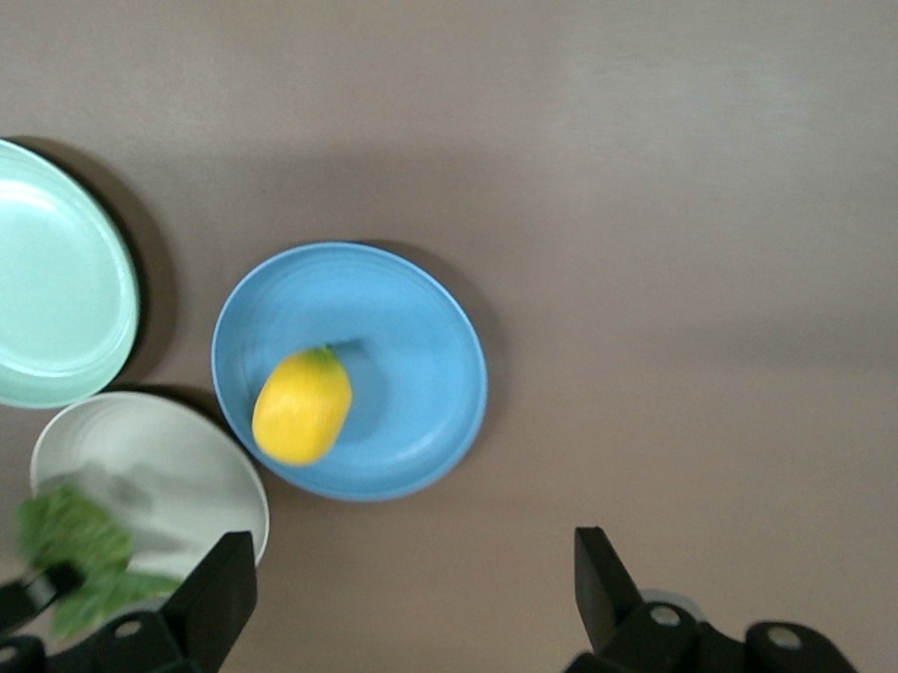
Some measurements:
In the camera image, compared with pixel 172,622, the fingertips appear higher.
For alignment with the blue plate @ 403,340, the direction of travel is left.
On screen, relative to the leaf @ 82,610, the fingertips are higher.
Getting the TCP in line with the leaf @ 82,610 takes 0.280m left and 0.185m down.
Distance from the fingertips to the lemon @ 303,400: 0.208m.
